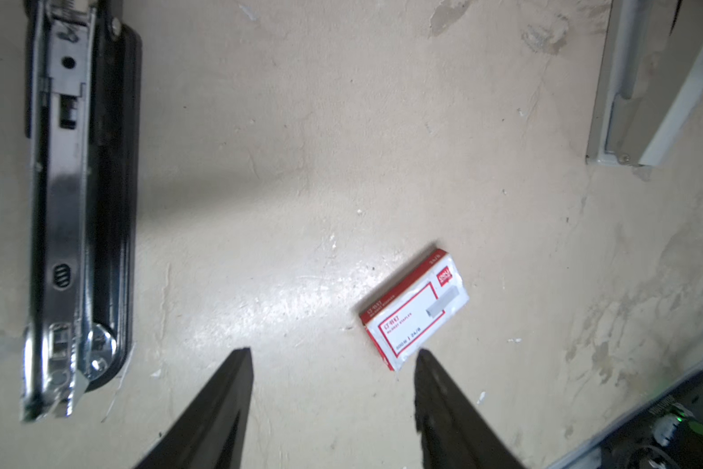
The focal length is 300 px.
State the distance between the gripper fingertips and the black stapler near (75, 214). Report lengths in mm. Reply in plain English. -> My estimate: 101 mm.
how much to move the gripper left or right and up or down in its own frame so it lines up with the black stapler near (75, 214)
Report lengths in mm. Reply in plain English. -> You'd move 90 mm to the left and 34 mm up.
